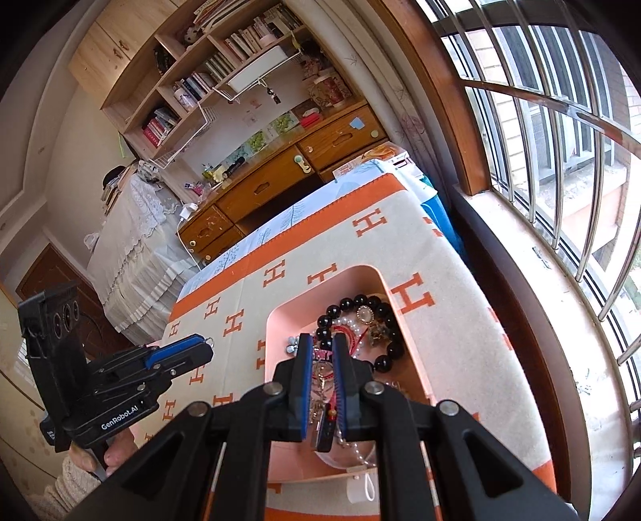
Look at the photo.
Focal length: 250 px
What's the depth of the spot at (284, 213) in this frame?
Estimated at 0.566 m.

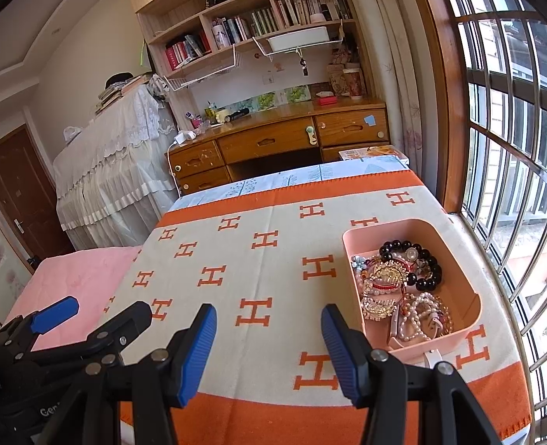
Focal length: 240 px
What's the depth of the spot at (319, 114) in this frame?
Estimated at 0.991 m.

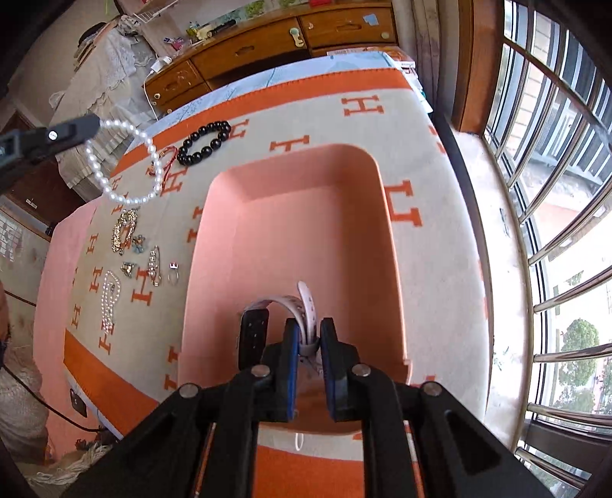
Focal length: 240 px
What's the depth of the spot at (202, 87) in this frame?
Estimated at 0.786 m.

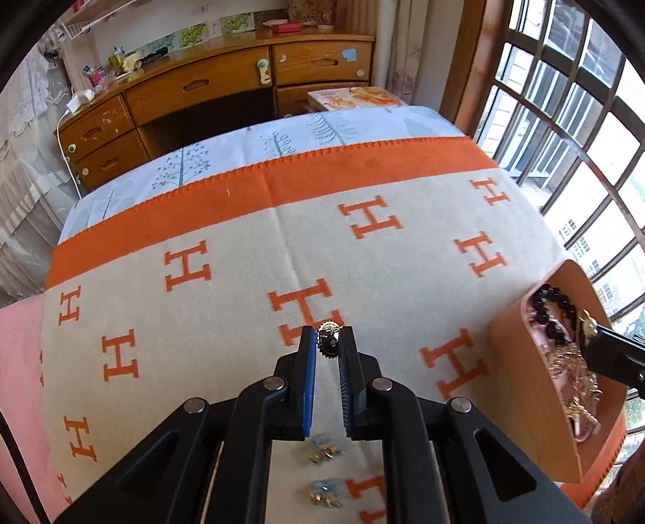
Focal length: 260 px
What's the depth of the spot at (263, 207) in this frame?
Estimated at 0.241 m.

